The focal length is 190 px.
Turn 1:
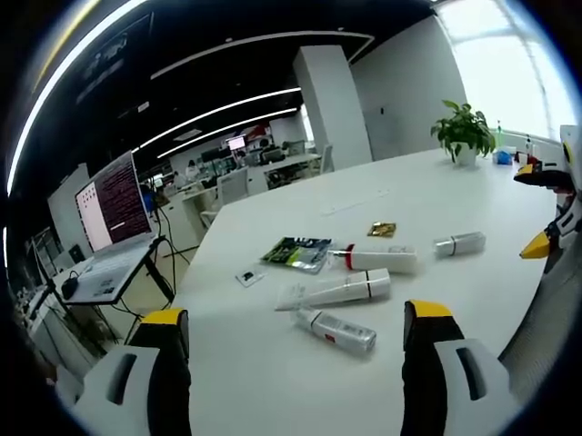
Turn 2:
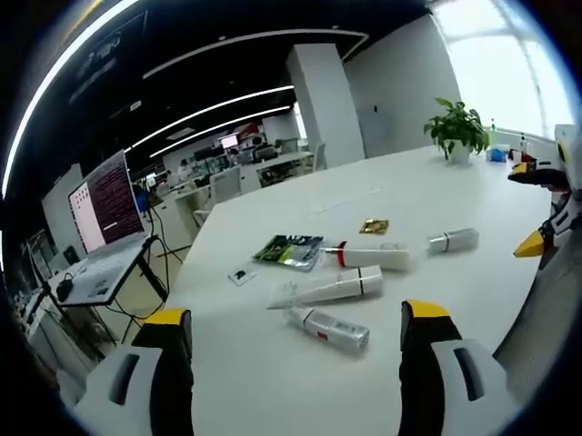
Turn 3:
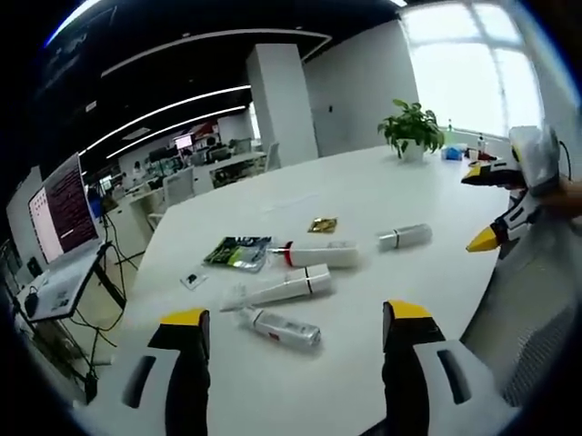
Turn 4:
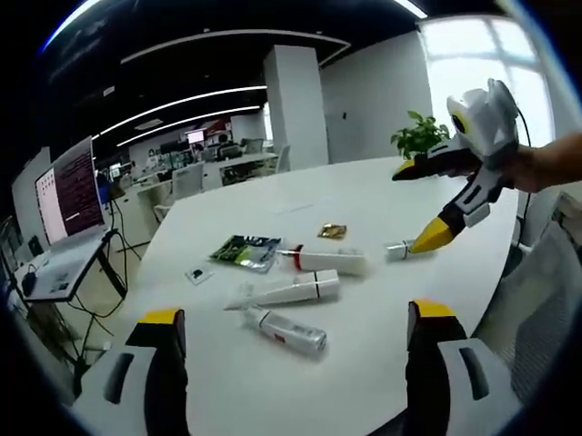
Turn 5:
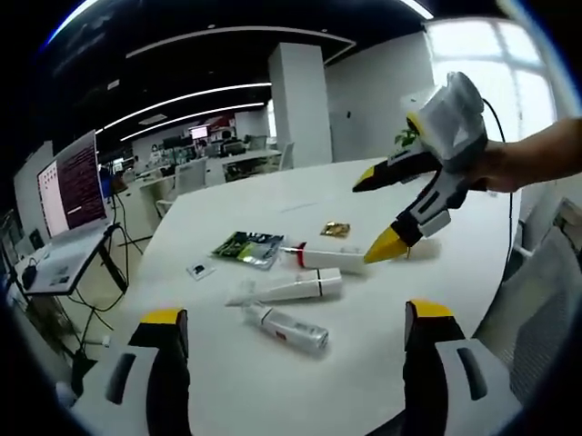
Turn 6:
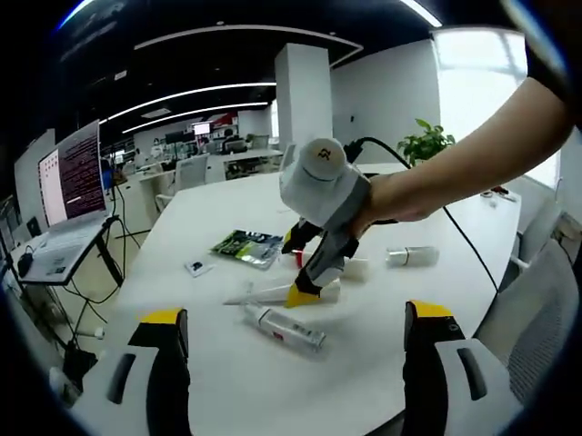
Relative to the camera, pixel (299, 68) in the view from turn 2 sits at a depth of 227.0 cm.
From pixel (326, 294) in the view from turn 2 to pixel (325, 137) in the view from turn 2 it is 277.6 cm.
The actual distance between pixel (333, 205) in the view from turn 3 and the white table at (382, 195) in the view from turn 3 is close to 16.7 cm.
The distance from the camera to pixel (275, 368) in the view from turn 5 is 18.1 cm.
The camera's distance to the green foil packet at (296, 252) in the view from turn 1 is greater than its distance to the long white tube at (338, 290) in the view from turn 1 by 15.5 cm.
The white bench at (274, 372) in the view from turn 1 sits 18.8 cm from the camera.
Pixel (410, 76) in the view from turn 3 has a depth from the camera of 161.1 cm.
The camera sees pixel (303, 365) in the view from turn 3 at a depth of 18.2 cm.
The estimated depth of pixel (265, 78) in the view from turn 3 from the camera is 229.5 cm.
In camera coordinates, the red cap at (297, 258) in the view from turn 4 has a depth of 34.3 cm.
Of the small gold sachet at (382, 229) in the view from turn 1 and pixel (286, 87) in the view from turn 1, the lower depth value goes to the small gold sachet at (382, 229) in the view from turn 1.
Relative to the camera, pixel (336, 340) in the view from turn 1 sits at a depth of 19.7 cm.
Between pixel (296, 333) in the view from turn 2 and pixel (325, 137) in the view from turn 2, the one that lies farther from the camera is pixel (325, 137) in the view from turn 2.
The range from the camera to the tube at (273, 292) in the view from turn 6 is 29.9 cm.
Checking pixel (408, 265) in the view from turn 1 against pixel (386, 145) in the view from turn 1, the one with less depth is pixel (408, 265) in the view from turn 1.
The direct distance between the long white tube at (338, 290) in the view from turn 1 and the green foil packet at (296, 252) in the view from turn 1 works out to 17.0 cm.
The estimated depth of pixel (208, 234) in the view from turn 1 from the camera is 73.5 cm.
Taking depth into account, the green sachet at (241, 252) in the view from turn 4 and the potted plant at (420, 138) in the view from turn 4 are 98.9 cm apart.
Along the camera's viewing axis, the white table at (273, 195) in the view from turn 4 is 80.0 cm out.
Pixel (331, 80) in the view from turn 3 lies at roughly 267.5 cm from the camera.
